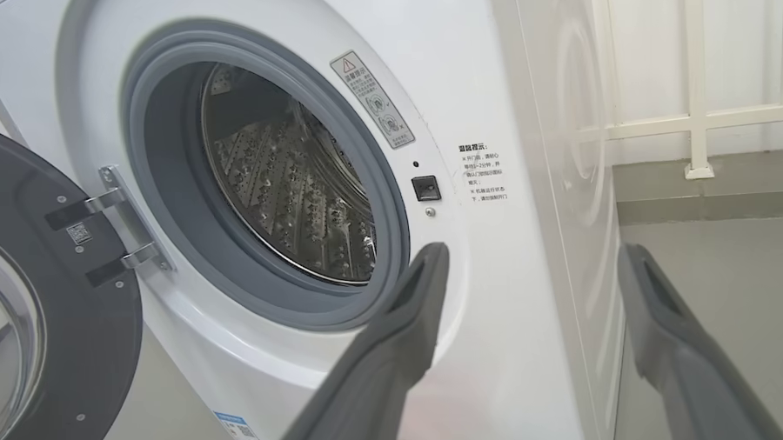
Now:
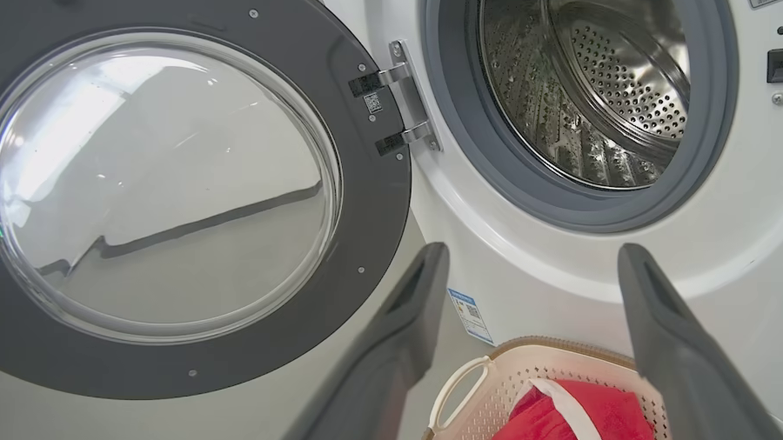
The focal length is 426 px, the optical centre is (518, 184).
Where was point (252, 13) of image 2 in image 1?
out of view
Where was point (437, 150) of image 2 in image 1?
[170, 270]
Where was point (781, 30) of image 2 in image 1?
[415, 164]
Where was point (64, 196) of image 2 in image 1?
out of view
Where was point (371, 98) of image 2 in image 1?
[75, 229]
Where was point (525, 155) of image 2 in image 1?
[274, 262]
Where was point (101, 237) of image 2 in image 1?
out of view
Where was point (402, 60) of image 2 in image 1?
[114, 185]
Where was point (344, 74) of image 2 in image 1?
[37, 208]
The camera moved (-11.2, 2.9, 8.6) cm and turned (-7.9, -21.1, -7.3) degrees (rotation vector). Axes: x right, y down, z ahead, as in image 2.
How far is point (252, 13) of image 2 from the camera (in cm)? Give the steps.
In image 1: out of view, so can't triangulate
Depth ≈ 39.7 cm
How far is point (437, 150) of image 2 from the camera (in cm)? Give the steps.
In image 1: (170, 270)
Lens distortion: too large to triangulate
Depth ≈ 55.0 cm
